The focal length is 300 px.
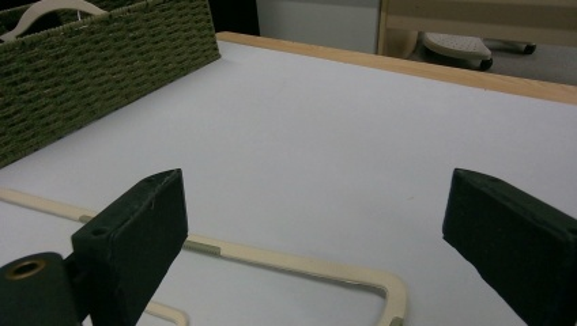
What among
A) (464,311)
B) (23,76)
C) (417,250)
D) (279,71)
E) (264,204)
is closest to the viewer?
(464,311)

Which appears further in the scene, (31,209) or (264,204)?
(31,209)

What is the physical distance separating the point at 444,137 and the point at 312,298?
0.709ft

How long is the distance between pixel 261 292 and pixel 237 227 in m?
0.06

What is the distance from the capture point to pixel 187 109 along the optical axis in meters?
0.41

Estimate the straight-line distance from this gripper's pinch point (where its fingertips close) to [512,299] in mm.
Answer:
67

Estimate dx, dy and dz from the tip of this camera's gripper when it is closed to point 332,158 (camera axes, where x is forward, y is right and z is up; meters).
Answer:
(0.188, 0.037, 0.011)

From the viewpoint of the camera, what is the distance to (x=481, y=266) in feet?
0.27

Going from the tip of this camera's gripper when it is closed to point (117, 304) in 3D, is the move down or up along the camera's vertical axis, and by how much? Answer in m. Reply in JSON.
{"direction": "down", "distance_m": 0.023}

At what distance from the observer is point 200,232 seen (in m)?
0.25

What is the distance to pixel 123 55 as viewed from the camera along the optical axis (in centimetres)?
41.0

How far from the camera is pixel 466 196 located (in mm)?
85

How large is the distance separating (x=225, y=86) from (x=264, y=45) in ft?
0.62

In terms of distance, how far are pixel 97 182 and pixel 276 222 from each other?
0.20m

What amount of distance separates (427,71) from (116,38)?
0.45m

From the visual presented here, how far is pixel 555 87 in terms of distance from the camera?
37.6 cm

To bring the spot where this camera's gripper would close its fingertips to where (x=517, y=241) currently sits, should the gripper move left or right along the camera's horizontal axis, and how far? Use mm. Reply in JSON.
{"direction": "right", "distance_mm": 46}

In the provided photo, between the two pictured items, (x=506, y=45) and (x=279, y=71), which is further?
(x=506, y=45)

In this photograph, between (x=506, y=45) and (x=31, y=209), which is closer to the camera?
(x=31, y=209)

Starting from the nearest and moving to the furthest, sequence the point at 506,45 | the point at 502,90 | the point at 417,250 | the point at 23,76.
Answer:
the point at 417,250
the point at 23,76
the point at 502,90
the point at 506,45

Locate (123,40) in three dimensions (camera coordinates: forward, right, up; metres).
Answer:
(0.404, -0.227, 0.169)

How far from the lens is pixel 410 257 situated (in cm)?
21.1

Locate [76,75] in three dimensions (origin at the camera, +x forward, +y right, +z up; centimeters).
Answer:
(37.5, -26.9, 11.2)

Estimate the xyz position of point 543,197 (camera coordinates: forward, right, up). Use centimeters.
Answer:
(23.5, 20.5, -2.8)

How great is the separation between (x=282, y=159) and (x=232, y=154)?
0.06 metres

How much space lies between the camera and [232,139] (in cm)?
34.4

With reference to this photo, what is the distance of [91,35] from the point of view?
0.38 meters
